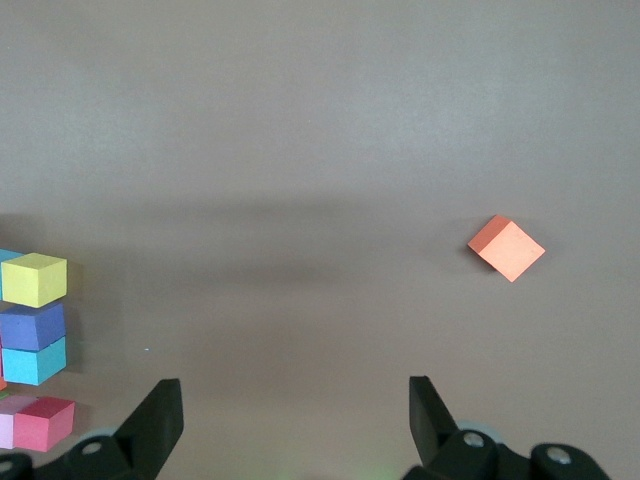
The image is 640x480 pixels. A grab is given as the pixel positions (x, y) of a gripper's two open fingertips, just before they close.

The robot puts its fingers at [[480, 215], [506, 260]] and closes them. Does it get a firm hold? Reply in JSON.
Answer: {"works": false, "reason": "finger_hits_object"}

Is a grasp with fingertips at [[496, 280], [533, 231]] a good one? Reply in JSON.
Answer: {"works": true}

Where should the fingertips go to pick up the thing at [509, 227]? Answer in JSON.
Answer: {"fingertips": [[483, 268], [527, 228]]}

